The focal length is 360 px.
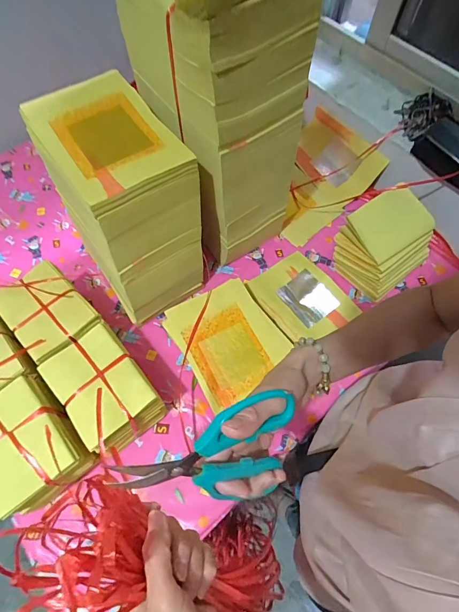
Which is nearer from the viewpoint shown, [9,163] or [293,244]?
[293,244]

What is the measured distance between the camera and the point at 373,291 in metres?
0.70

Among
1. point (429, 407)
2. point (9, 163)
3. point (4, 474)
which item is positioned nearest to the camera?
point (429, 407)

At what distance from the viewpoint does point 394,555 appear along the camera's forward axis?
0.735ft

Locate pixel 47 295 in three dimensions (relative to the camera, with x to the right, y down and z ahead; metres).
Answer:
(-0.311, -0.019, 0.609)

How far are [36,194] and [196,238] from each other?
1.665 feet

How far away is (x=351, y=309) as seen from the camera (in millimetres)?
716

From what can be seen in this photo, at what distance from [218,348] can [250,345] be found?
57 mm

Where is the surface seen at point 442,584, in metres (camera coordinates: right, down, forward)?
(0.116, 0.152, 0.195)

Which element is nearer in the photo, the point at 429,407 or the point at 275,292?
the point at 429,407

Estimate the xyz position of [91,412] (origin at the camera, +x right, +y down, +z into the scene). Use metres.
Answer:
(-0.203, 0.158, 0.527)

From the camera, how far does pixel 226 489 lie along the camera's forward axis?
0.29m

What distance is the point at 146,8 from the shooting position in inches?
17.60

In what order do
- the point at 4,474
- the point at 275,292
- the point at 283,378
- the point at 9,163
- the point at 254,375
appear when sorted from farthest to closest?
the point at 9,163 → the point at 275,292 → the point at 254,375 → the point at 4,474 → the point at 283,378

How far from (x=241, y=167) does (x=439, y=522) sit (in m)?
0.49

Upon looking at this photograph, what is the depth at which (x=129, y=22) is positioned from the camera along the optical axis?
1.648 feet

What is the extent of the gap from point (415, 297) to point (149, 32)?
1.584 ft

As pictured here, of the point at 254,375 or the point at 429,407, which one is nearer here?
the point at 429,407

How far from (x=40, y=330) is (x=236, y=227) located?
38.0cm

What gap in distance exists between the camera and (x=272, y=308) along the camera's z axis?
716 millimetres

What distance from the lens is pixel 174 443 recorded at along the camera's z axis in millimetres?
630

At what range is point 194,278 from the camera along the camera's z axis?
0.71 metres

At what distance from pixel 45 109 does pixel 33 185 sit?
0.42 metres
